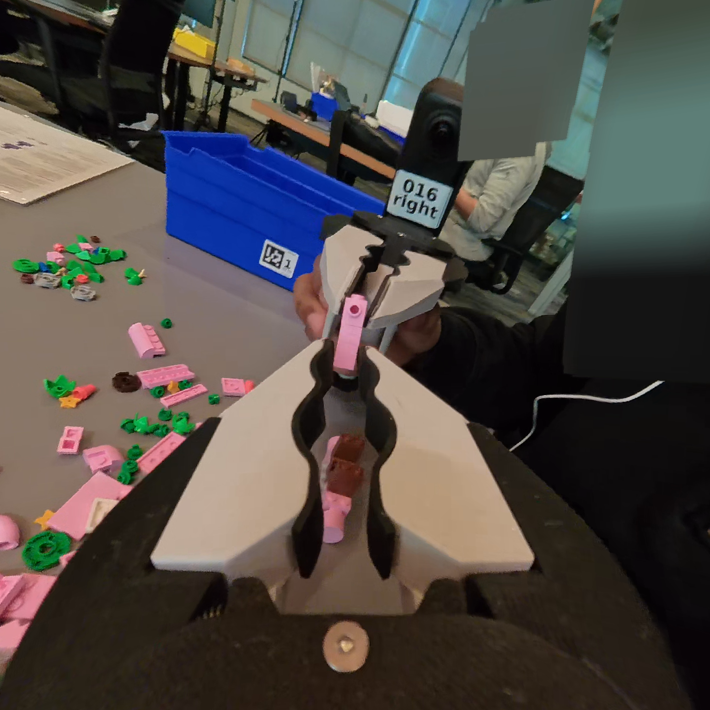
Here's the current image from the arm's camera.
Question: how far between the spot at pixel (256,417) and the spot at pixel (88,371)
I need it in inches. Round it.
Answer: 8 inches

Question: Estimate depth: the spot at pixel (282,461). I need it in inches. Round it.
Answer: 3 inches

Question: What is the distance between the camera and the spot at pixel (534,212)? I need it in inches. Round it.
Answer: 82 inches

Question: how far between the spot at pixel (590,521) and the spot at pixel (254,464)
I need it in inches. Round it.
Answer: 10 inches

Question: How much larger is the depth of the spot at pixel (88,371) than that of the spot at pixel (561,535)? I need it in inches. Round it.
Answer: 7 inches

Question: How far into the scene is the spot at pixel (254,464), counting from the camera? I need it in inches. Round it.
Answer: 3 inches

Question: Who is nearer to the camera, the spot at pixel (590,521) or the spot at pixel (256,417)?
Answer: the spot at pixel (256,417)

Question: In the actual world, the spot at pixel (561,535) is how far from the spot at pixel (282,461)? I need it in inches. Round it.
Answer: 2 inches

